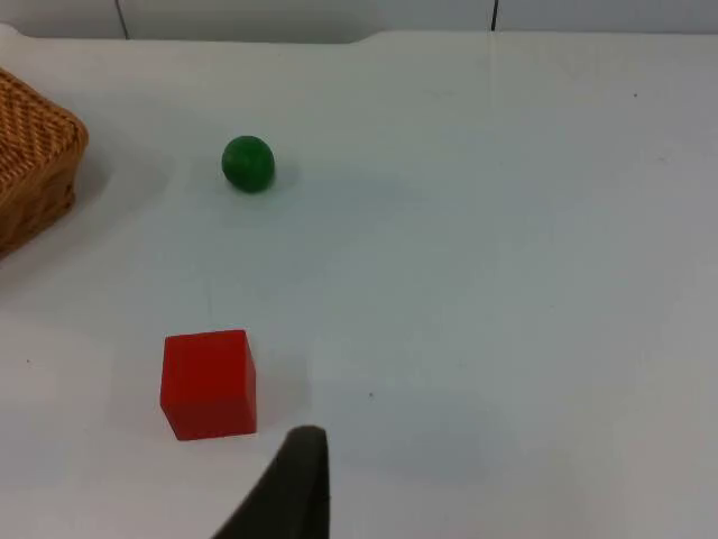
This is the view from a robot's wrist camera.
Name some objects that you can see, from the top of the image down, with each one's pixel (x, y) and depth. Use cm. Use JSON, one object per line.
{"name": "brown wicker basket", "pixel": [43, 144], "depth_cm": 55.0}
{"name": "green ball", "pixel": [247, 162], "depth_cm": 55.3}
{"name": "red cube", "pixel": [208, 390], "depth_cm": 39.6}

